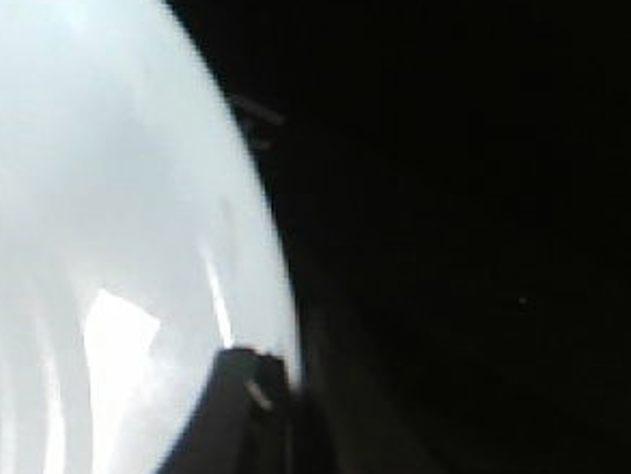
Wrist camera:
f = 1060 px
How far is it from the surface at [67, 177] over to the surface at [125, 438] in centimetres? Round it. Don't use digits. four centimetres
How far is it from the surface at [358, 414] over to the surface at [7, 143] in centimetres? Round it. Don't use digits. eight centimetres
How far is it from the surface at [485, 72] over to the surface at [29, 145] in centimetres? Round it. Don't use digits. ten centimetres
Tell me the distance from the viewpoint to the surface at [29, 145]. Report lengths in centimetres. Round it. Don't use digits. fifteen centimetres
